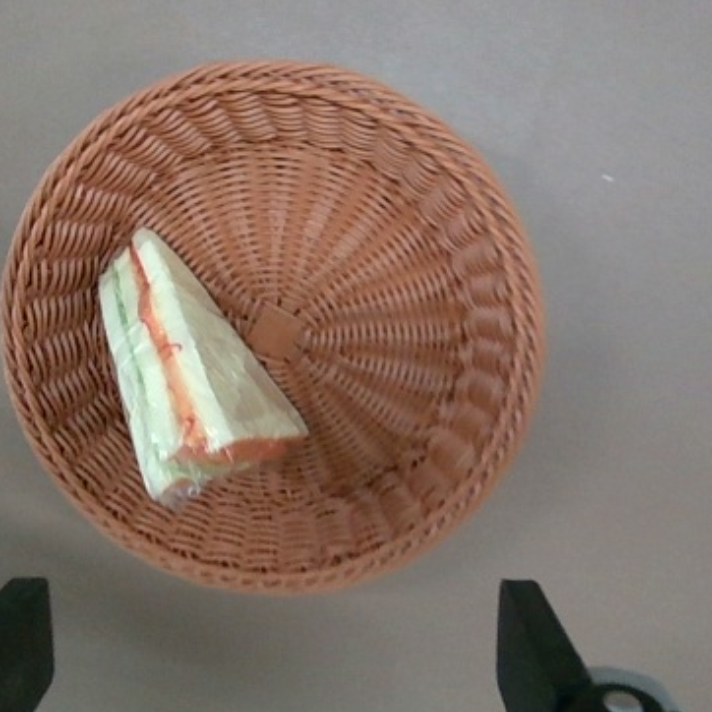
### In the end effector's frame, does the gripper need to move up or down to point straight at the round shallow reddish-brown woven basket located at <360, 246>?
Up.

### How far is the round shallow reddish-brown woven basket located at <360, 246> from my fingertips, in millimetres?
Roughly 292 mm.

